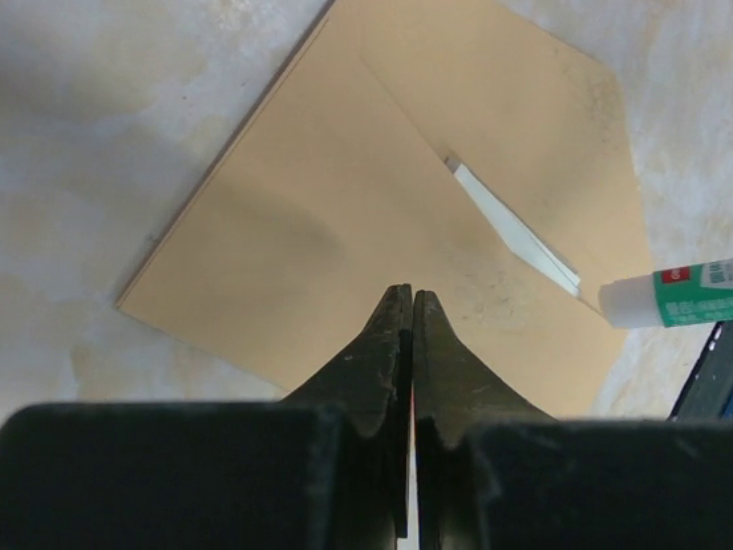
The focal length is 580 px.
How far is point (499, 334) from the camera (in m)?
0.235
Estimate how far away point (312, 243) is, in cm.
17.4
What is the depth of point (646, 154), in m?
0.274
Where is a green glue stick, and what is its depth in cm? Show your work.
Position in the image: (696, 294)
Edge pixels: (697, 265), (703, 322)
Size in pixels = √((703 − 697)² + (322 − 265)²) = 57 px
True size ≈ 1.8 cm
Depth = focal length × true size ÷ size in pixels = 580 × 1.8 ÷ 57 = 18.3 cm
